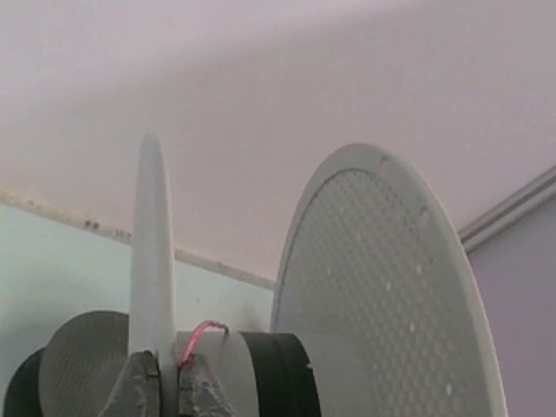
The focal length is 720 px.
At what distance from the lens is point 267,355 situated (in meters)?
0.193

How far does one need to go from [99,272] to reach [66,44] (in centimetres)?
26.2

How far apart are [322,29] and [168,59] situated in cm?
15.4

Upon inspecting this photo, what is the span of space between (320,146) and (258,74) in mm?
148

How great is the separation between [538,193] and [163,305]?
0.995 metres

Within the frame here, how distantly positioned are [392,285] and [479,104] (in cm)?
76.2

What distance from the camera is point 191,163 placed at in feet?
2.705

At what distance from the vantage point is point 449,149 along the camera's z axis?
949 mm

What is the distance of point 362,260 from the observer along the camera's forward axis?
0.630 feet

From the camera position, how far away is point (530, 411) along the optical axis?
3.242ft

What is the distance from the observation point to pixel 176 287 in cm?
88.0

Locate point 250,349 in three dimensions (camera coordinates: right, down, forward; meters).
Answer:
(-0.008, 0.038, 0.195)

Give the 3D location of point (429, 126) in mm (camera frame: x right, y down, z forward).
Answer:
(176, -95, 902)

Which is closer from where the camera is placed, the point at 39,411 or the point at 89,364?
the point at 39,411

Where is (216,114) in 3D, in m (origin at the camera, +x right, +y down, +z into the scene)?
(-0.068, -0.099, 0.778)

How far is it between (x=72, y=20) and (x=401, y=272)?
21.27 inches

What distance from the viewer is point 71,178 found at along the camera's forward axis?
78.4 cm

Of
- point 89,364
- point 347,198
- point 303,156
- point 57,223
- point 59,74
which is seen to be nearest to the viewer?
point 347,198

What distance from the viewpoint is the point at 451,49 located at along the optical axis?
2.660 feet

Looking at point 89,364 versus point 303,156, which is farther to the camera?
point 303,156

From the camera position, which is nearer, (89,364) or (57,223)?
(89,364)

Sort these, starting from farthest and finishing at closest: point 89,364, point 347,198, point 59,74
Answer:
point 59,74
point 89,364
point 347,198

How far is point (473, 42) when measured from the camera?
0.815m
